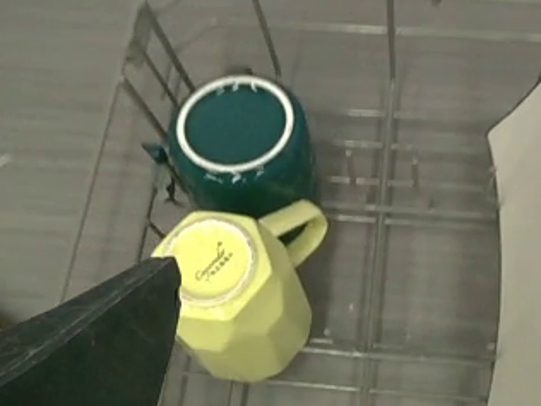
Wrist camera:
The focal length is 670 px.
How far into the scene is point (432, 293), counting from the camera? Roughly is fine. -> I'd estimate 47 cm.
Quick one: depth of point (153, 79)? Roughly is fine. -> Roughly 57 cm from the viewpoint.
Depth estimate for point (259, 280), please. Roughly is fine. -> I'd say 35 cm.
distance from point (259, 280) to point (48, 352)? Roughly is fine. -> About 25 cm, straight-line.
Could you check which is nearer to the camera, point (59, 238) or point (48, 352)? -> Point (48, 352) is the nearer one.
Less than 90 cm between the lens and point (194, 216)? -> Yes
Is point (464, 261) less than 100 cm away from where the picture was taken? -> Yes
